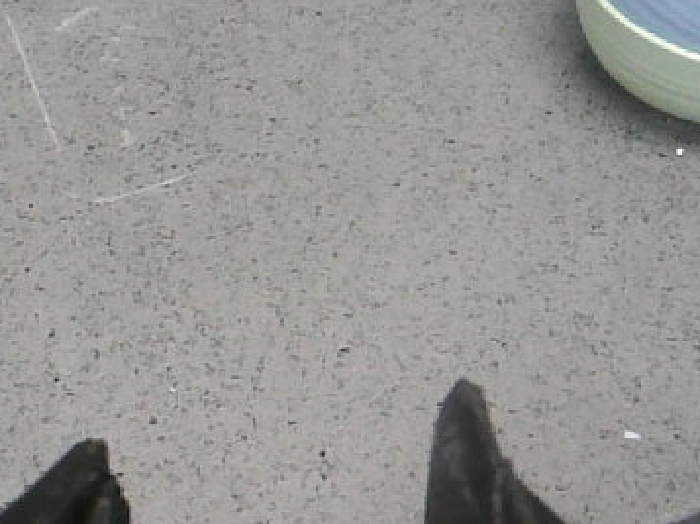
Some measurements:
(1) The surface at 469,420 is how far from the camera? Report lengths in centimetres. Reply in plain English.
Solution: From where the picture was taken, the surface at 469,420 is about 12.9 cm away.
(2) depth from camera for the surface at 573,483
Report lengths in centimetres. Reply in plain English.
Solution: From the viewpoint of this photo, the surface at 573,483 is 32.0 cm away.
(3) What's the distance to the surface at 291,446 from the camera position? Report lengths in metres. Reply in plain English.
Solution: Relative to the camera, the surface at 291,446 sits at a depth of 0.326 m.
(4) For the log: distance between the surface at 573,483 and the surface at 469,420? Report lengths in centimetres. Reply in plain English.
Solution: The real-world distance between the surface at 573,483 and the surface at 469,420 is approximately 20.6 cm.
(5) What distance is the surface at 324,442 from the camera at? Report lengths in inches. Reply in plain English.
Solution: The surface at 324,442 has a depth from the camera of 12.9 in.
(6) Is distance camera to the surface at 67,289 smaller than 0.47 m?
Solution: Yes
